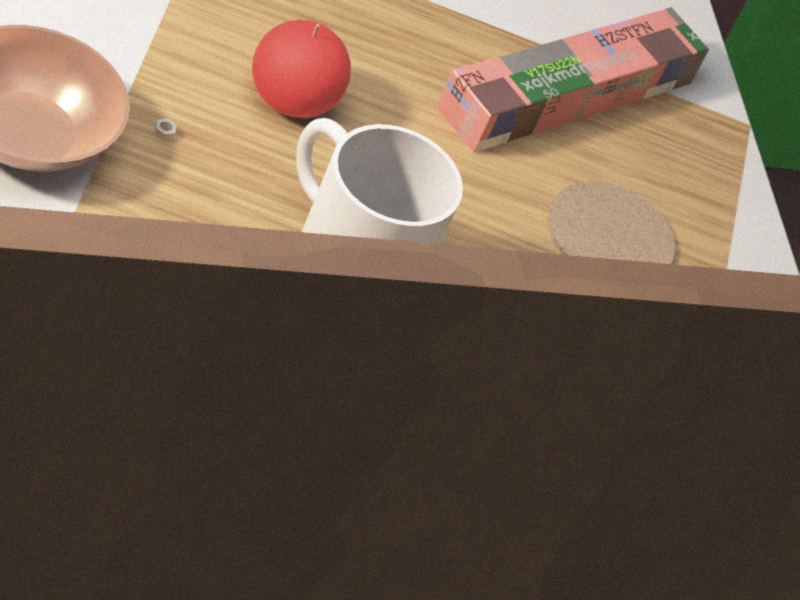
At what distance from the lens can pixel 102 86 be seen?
1.56 m

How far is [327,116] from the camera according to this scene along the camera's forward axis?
163.9cm

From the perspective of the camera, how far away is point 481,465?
1.02 metres

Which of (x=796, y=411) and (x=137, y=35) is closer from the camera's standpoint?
(x=796, y=411)

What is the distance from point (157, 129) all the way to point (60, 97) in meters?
0.07

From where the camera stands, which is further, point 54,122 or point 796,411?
point 54,122

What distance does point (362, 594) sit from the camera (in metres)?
1.09

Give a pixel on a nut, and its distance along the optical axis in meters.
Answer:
[167, 126], 1.584 meters

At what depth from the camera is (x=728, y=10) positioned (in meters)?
3.37

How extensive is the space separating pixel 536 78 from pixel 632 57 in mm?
86

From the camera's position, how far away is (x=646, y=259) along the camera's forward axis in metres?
1.64

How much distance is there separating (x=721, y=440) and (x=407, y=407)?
0.474 ft

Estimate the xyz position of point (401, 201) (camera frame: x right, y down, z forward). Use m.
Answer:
(0.001, -0.063, 1.554)

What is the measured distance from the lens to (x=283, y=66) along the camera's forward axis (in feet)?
5.20

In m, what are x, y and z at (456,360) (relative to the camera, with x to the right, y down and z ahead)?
(0.022, 0.024, 0.961)

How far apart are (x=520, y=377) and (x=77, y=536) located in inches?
7.86

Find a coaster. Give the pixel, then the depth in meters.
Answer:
(608, 224), 1.647 meters

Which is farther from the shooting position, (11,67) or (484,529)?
(11,67)

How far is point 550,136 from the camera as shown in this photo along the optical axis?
1693mm
